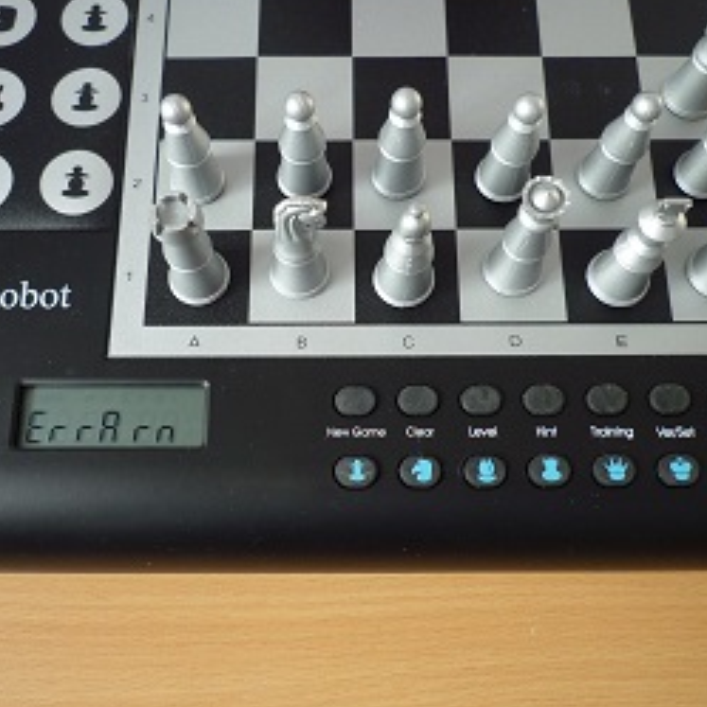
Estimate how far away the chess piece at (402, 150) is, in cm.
21.2
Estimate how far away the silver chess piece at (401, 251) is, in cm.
20.2
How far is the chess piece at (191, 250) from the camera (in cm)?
20.3
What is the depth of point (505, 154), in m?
0.205
